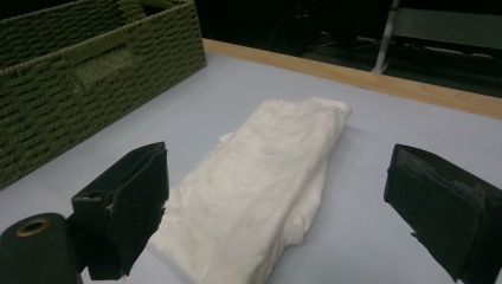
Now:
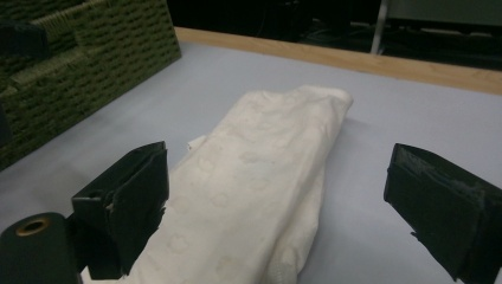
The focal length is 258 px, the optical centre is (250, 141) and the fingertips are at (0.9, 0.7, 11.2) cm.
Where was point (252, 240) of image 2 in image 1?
[271, 208]
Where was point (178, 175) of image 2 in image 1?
[212, 162]
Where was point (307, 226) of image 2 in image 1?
[312, 201]
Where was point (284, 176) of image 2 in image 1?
[296, 165]
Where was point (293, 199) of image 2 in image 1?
[302, 181]
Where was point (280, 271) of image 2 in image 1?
[291, 231]
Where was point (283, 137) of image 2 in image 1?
[295, 137]
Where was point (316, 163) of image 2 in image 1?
[321, 157]
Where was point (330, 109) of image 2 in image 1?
[334, 117]
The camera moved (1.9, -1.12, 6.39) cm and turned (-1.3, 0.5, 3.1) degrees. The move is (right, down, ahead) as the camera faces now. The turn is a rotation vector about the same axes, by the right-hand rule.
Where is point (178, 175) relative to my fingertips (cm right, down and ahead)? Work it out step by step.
In image 1: (212, 162)
Lens distortion: small
Without the rotation = (212, 162) rotated by (1.3, -0.5, -3.1) degrees = (211, 158)
Shift in x = 211 - 178 = 33 px
Pixels from centre = 211 - 250 = -39 px
Depth = (focal length * move right - pixels from centre * move ahead) / shift = (258 * 1.9 - (-39) * 6.39) / 33 = (490.2 - (-249.21)) / 33 = 739.41 / 33 = 22.4 cm
Right of the camera = (x - centre x) * depth / focal length = (178 - 250) * 22.4 / 258 = -6.3 cm
Down from the camera = (y - centre y) * depth / focal length = (175 - 141) * 22.4 / 258 = 3.0 cm
Offset = (right, down, depth) - fingertips = (-6.3, 3.0, 22.4) - (0.9, 0.7, 11.2) = (-7.2, 2.3, 11.2) cm
Would closing now pinch that exact spot? no
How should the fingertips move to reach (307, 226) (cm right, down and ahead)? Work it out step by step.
In image 1: (312, 201)
Lens distortion: small
Without the rotation = (312, 201) rotated by (1.3, -0.5, -3.1) degrees = (312, 191)
Shift in y = 191 - 226 = -35 px
Pixels from centre = 191 - 141 = 50 px
Depth = (focal length * move down - pixels from centre * move ahead) / shift = (258 * (-1.12) - 50 * 6.39) / (-35) = (-288.96 - 319.5) / (-35) = -608.46 / (-35) = 17.4 cm
Right of the camera = (x - centre x) * depth / focal length = (307 - 250) * 17.4 / 258 = 3.8 cm
Down from the camera = (y - centre y) * depth / focal length = (226 - 141) * 17.4 / 258 = 5.7 cm
Offset = (right, down, depth) - fingertips = (3.8, 5.7, 17.4) - (0.9, 0.7, 11.2) = (2.9, 5.0, 6.2) cm
Would closing now pinch that exact spot? no
